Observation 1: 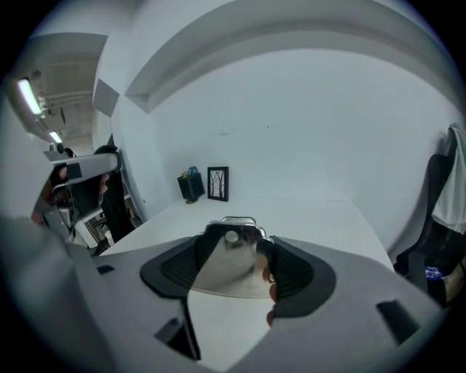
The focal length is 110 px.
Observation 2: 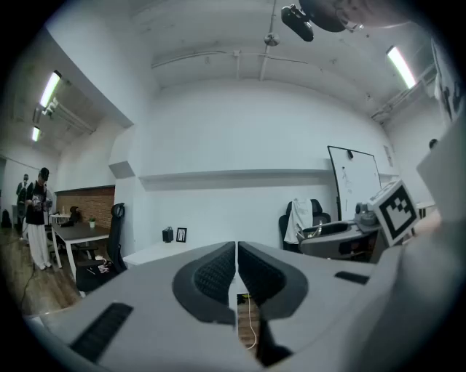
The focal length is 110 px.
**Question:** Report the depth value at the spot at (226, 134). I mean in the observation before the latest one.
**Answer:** 42.8 cm.

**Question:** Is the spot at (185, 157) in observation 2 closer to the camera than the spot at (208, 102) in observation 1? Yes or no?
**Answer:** No.

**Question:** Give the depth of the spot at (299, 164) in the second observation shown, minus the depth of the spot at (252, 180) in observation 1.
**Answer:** 61.4 cm.

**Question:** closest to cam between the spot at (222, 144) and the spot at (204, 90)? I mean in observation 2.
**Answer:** The spot at (222, 144).

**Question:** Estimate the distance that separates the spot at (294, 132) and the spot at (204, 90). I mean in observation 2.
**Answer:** 138.4 cm.

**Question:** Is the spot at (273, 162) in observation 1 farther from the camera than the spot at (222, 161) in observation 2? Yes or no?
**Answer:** No.

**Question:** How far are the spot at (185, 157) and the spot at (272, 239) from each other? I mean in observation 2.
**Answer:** 130.0 cm.

